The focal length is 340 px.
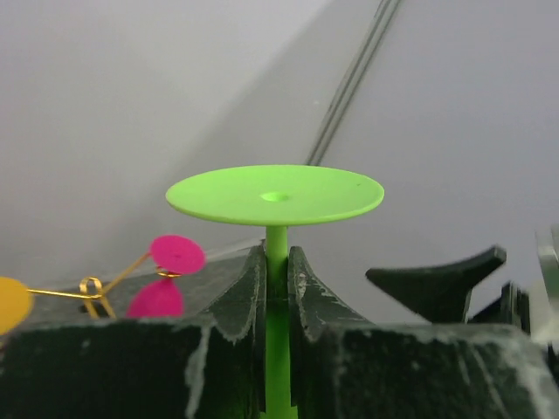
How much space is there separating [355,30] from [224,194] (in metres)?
0.731

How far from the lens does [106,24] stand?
43.8 centimetres

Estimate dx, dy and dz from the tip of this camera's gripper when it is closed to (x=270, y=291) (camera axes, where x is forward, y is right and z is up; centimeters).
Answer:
(-2.8, -0.3, -1.0)

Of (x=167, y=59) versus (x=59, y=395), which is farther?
(x=167, y=59)

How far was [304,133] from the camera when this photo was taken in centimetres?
82.4

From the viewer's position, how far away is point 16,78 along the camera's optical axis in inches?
16.42

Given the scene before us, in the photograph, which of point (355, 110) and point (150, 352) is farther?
point (355, 110)

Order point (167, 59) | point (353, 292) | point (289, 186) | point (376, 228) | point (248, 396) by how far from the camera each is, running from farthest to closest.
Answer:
point (353, 292) → point (376, 228) → point (167, 59) → point (289, 186) → point (248, 396)

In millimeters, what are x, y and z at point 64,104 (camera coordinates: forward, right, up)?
(464, -304, 144)

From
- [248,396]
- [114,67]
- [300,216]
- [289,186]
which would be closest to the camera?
[248,396]

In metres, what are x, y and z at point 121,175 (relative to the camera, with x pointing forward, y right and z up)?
(0.585, -0.281, 0.057)

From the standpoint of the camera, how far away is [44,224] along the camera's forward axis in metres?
0.554

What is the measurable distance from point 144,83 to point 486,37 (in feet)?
1.956

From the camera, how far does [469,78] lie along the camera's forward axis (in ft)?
2.077

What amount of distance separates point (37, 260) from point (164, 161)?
0.276m

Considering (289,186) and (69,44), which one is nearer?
(289,186)

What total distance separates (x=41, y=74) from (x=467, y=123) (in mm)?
691

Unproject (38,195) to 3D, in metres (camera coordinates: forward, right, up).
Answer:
(0.521, -0.380, 0.020)

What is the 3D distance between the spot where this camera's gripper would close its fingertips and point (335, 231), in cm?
74.8

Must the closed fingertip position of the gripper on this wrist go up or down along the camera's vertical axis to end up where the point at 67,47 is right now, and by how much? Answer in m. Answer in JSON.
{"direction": "up", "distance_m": 0.225}

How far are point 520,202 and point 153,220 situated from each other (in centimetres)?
69.0

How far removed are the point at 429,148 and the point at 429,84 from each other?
0.130 m

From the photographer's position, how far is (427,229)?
0.715 m

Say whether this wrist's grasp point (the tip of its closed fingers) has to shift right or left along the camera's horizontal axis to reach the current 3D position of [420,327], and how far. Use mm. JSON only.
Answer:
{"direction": "right", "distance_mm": 16}

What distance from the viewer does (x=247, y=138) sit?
2.349 ft

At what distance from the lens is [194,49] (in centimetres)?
52.8

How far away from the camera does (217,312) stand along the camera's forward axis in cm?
8.0
